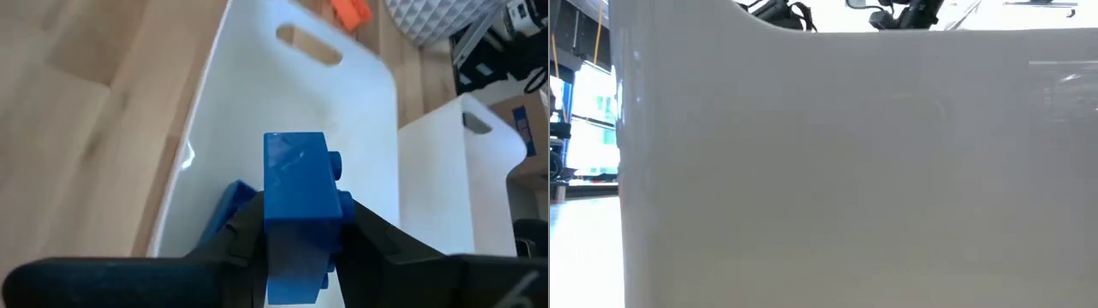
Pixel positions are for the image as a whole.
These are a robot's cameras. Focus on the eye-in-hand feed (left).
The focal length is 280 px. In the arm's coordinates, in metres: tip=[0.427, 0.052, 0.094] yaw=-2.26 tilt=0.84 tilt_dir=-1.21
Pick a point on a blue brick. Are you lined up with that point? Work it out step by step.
Blue brick: at (294, 201)
Spot straight below the gripper: (217, 229)
Gap right in the image ~ -0.020 m (measured in the arm's xy plane; from this camera angle, the point appears right of the landing spot)
Gap up in the image ~ -0.005 m (measured in the arm's xy plane; from this camera angle, the point appears above the landing spot)
Image right, in the arm's axes = (cos(yaw), sin(yaw)) = (cos(-2.26), sin(-2.26)) = (-0.636, -0.772)
Image up, in the arm's axes = (-sin(yaw), cos(yaw)) = (0.772, -0.636)
Move = gap right * image right + gap up * image up = -0.020 * (-0.636, -0.772) + (-0.005) * (0.772, -0.636) = (0.009, 0.019) m
Goal = tip + move = (0.427, 0.052) + (0.009, 0.019) = (0.436, 0.071) m
Distance to move = sqrt(0.009**2 + 0.019**2) = 0.021 m
Lined up (within 0.02 m)? 0.021 >= 0.02, so no
